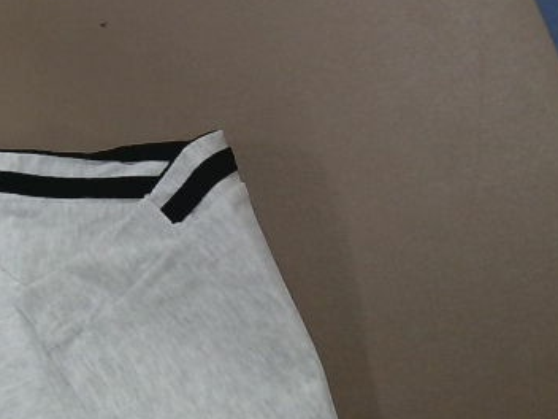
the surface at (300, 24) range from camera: 38 centimeters
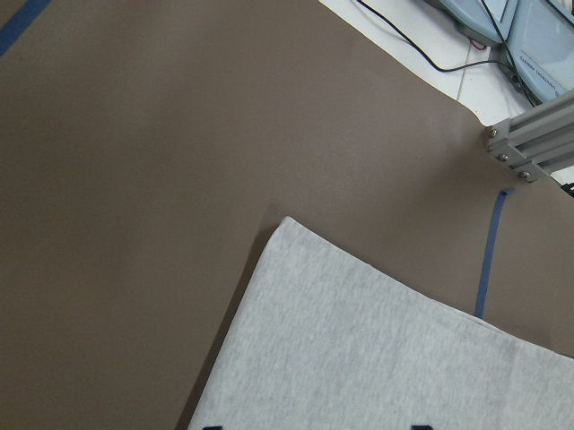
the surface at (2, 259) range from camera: 22 centimeters
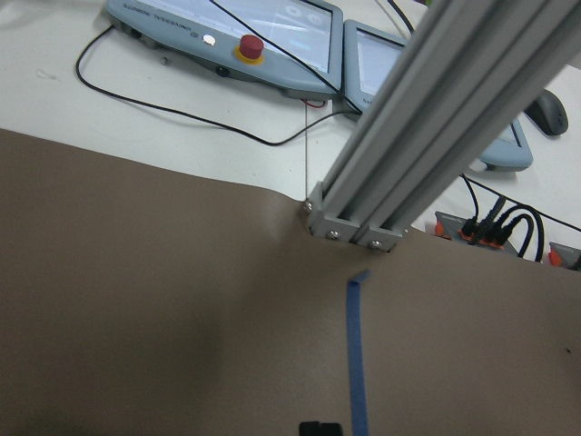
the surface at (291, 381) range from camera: 24 centimeters
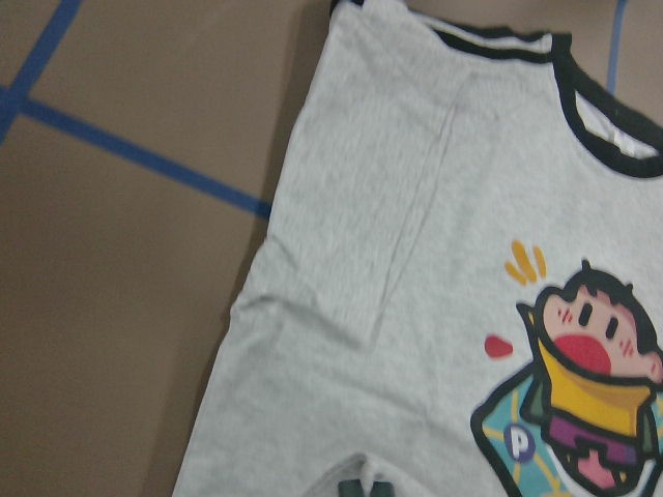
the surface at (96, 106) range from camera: 27 centimeters
